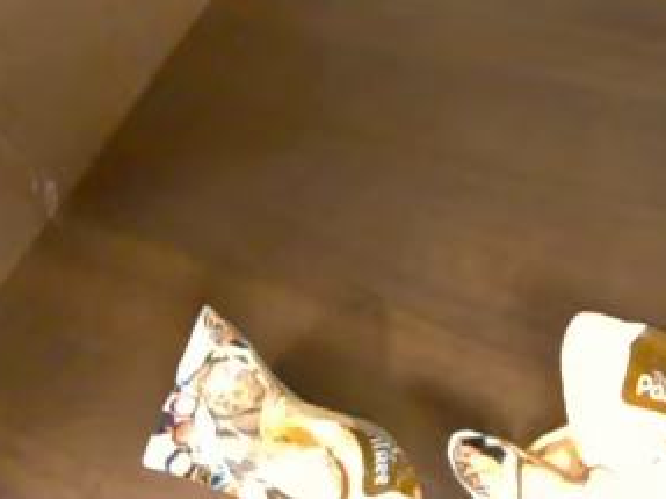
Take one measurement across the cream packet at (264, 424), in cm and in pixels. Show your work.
Actual size ≈ 18.3 cm
Opposite edges: (174, 385), (419, 491)
Size in pixels = √((419 - 174)² + (491 - 385)²) = 267 px
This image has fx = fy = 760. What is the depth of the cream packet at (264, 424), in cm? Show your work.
Depth = focal length · actual size / size in pixels = 760 · 18.3 / 267 = 52.1 cm
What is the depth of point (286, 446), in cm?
48.6
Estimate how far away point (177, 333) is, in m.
0.605
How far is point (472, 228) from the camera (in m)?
0.614
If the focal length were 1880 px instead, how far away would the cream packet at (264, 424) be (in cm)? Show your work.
Depth = focal length · actual size / size in pixels = 1880 · 18.3 / 267 = 128.9 cm
